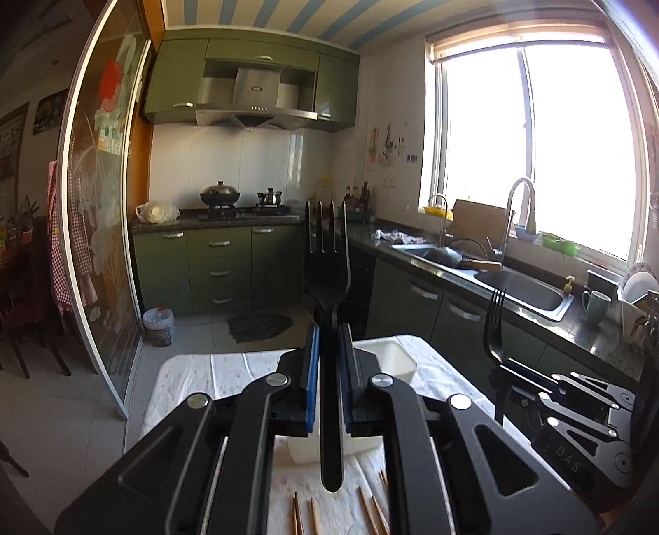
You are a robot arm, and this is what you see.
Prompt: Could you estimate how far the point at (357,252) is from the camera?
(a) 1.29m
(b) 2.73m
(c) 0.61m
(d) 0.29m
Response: a

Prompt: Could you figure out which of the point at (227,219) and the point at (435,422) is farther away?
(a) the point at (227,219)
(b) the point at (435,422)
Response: a

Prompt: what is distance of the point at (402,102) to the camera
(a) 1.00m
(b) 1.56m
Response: b

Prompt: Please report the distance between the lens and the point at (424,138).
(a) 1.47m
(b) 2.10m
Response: a

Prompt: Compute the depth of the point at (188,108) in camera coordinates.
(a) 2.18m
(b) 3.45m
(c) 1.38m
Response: c

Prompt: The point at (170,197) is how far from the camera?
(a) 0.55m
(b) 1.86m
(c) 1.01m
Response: b

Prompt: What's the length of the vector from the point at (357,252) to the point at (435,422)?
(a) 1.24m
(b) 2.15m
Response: a

